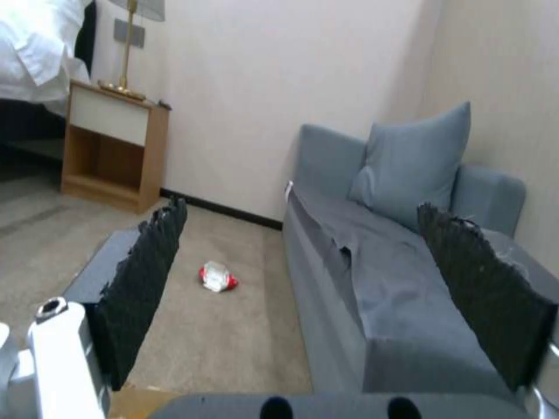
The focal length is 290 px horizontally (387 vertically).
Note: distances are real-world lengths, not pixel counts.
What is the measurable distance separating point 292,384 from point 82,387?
0.82m

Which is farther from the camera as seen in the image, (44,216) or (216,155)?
(216,155)

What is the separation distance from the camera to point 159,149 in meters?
1.70

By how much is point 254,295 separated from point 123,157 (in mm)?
1122

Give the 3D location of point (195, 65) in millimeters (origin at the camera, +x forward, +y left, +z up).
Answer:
(1793, 538, 700)

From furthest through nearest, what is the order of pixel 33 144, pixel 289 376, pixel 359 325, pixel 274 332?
pixel 33 144 > pixel 274 332 > pixel 289 376 > pixel 359 325

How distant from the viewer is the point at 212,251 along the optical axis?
1.39m

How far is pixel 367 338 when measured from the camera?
459 mm

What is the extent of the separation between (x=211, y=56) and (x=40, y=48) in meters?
0.87

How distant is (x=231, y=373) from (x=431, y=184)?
105.9cm

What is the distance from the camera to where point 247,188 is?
193.1cm

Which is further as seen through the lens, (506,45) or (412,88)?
(412,88)

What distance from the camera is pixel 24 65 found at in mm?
1125

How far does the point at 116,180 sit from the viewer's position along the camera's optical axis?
1.62m

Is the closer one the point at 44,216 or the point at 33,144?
the point at 44,216

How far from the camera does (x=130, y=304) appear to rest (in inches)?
2.76

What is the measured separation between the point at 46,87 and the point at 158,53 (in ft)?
2.26

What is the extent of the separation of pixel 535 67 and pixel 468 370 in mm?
1123

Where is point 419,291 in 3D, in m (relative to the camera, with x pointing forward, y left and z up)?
(0.618, -0.305, -0.130)

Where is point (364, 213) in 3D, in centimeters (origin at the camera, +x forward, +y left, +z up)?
(133.4, -39.9, -0.7)

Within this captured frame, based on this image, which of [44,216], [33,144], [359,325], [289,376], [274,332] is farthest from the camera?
[33,144]

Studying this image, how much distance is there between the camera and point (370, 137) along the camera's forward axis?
1795 millimetres

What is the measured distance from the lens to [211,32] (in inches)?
69.73
